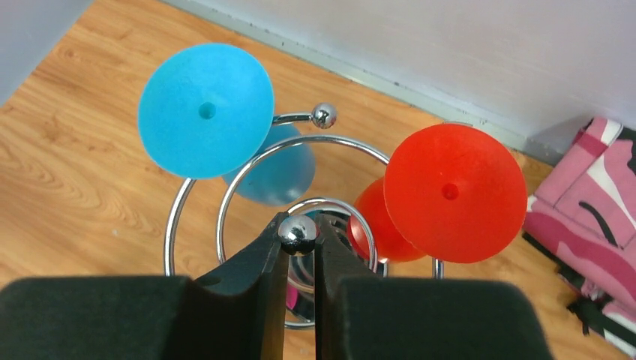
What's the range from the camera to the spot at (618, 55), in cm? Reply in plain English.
29.8 cm or so.
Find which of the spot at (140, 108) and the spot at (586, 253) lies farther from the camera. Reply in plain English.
Probably the spot at (586, 253).
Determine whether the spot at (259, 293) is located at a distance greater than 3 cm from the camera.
yep
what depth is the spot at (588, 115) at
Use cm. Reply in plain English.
Maybe 37.2 cm.
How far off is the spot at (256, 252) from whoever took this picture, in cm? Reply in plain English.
I'd say 9.5 cm.
